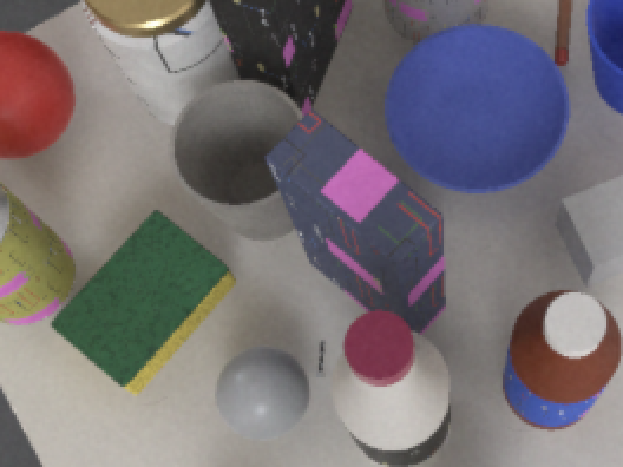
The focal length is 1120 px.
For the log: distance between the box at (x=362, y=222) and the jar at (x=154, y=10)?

195 mm.

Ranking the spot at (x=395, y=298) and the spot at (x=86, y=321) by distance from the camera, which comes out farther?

The spot at (x=86, y=321).

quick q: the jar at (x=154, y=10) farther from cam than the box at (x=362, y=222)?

Yes.

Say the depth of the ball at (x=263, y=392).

655 mm.

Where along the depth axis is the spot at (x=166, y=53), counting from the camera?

669 mm.

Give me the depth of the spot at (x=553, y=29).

767 mm.

